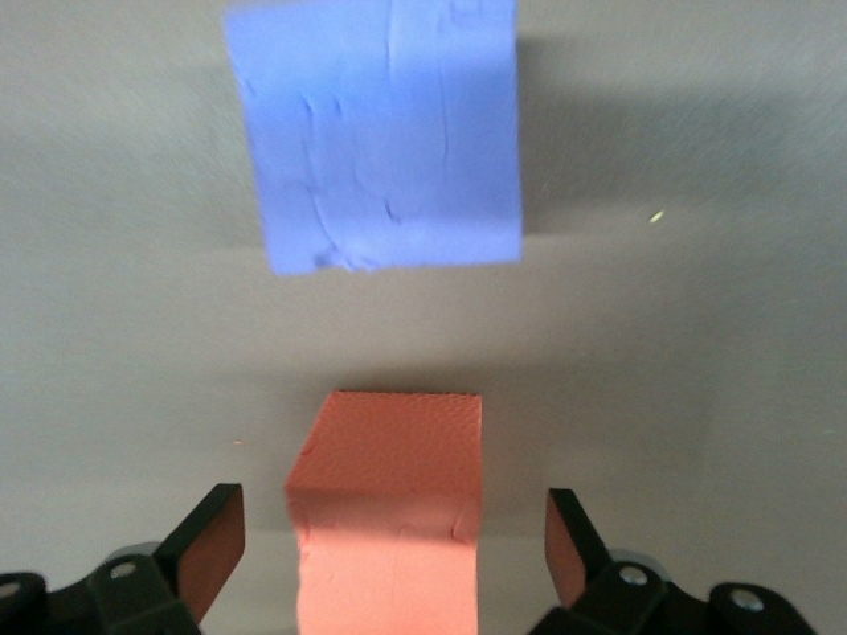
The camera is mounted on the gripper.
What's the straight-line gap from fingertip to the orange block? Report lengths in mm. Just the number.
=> 26
